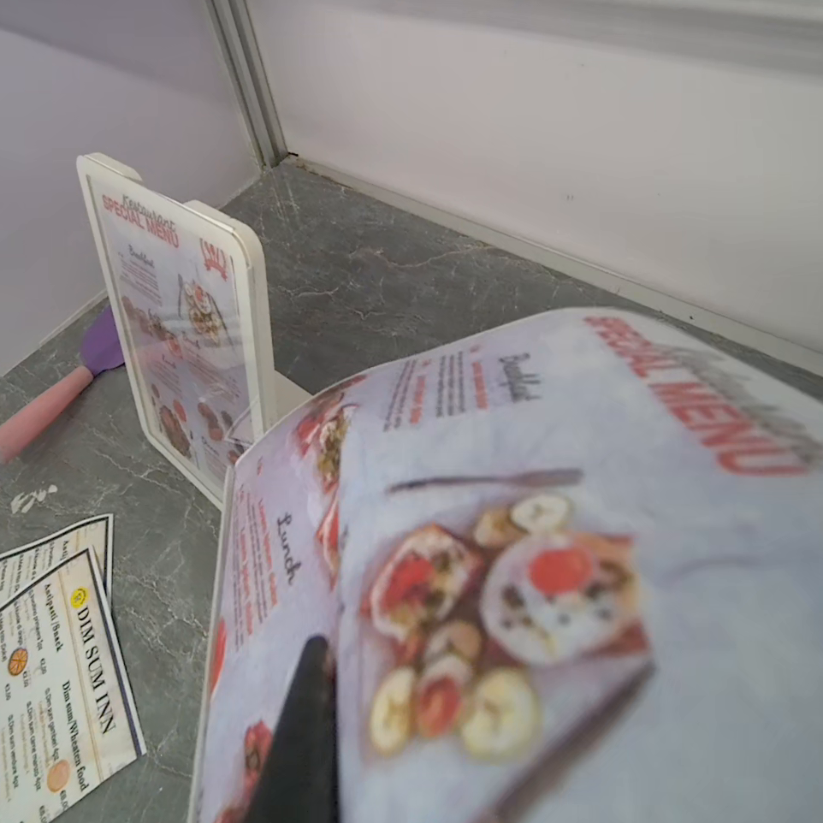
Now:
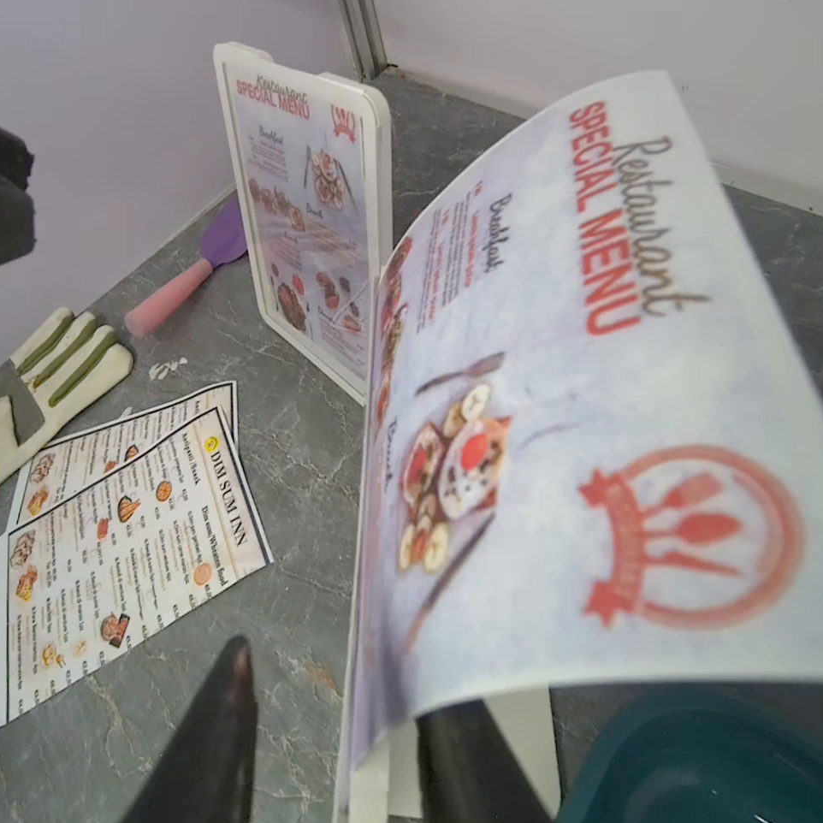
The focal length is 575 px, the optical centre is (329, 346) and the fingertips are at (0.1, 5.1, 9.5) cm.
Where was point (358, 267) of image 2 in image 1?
[239, 404]
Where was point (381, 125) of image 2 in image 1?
[254, 266]
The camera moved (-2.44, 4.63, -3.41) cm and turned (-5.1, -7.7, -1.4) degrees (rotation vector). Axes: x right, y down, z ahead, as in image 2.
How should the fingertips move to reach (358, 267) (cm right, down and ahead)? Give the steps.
Same point in image 1: (239, 404)
Lens distortion: small, but non-square pixels can throw off triangulation
Estimated depth ≈ 31.5 cm
Right of the camera ≈ 1.6 cm
Down from the camera ≈ -4.0 cm
Offset = (right, down, depth) - fingertips = (1.6, -4.0, 31.5) - (0.1, 5.1, 9.5) = (1.5, -9.1, 22.0) cm
Between the fingers? no
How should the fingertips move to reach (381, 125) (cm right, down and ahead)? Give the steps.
Same point in image 1: (254, 266)
Lens distortion: small, but non-square pixels can throw off triangulation
Estimated depth ≈ 26.4 cm
Right of the camera ≈ 2.4 cm
Down from the camera ≈ -9.5 cm
Offset = (right, down, depth) - fingertips = (2.4, -9.5, 26.4) - (0.1, 5.1, 9.5) = (2.3, -14.6, 16.9) cm
Between the fingers? no
